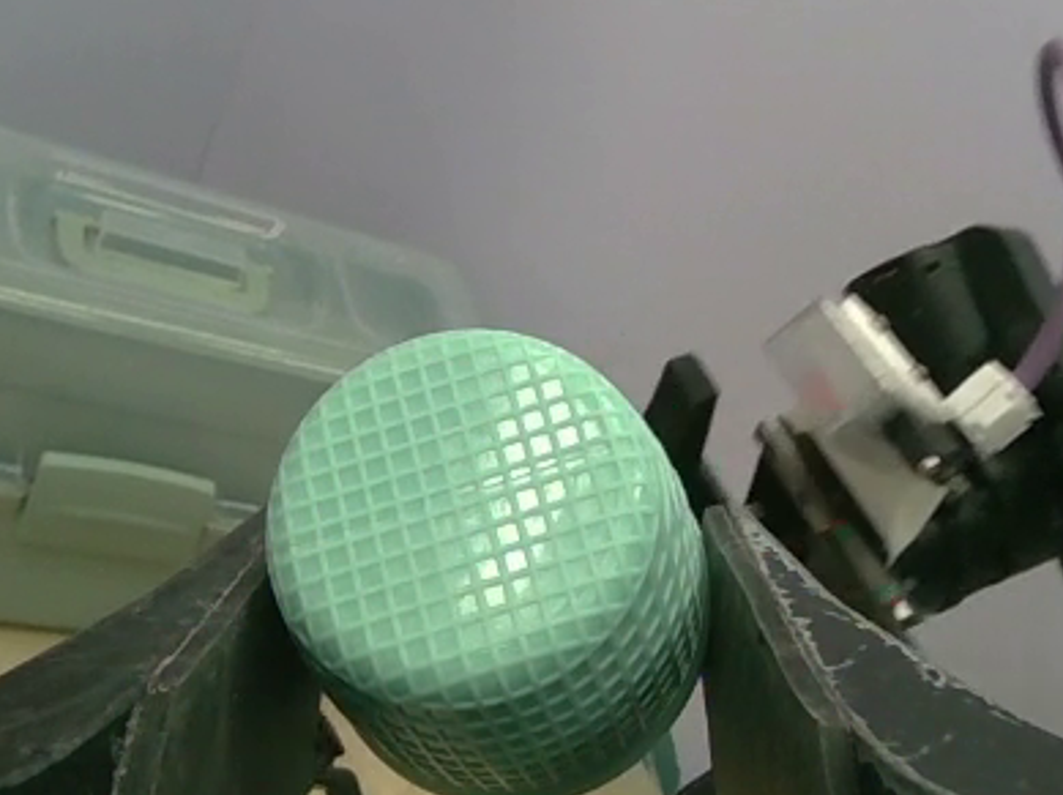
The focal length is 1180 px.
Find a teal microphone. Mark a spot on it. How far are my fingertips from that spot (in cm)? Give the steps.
Where the fingertips would meet: at (519, 523), depth ~ 14.8 cm
Teal microphone: at (487, 561), depth ~ 10.3 cm
Forward = object depth - fingertip depth = 10.3 - 14.8 = -4.5 cm
Right of the fingertips ~ -0.1 cm
Down from the fingertips ~ -0.4 cm
Straight-line distance = sqrt(forward**2 + right**2 + down**2) = sqrt((-4.5)**2 + (-0.1)**2 + (-0.4)**2) = 4.5 cm
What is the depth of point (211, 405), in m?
0.618
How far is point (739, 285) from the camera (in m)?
0.750
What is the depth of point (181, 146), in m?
0.926
